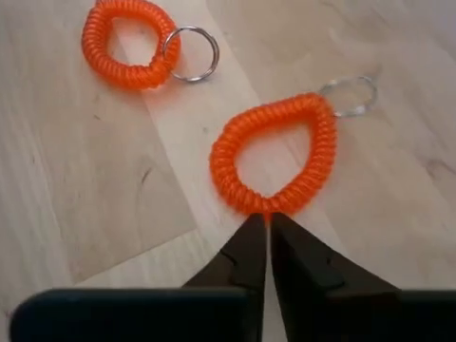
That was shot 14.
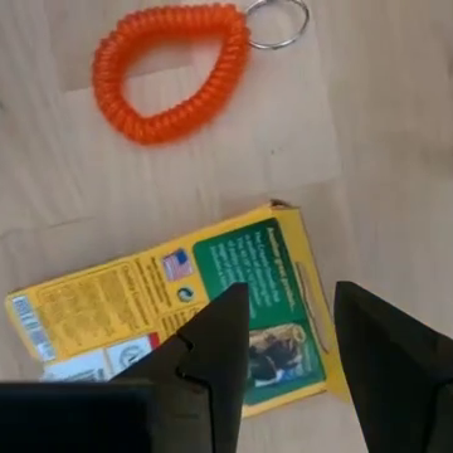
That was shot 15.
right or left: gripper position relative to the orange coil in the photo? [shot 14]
right
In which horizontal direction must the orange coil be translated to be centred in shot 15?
right
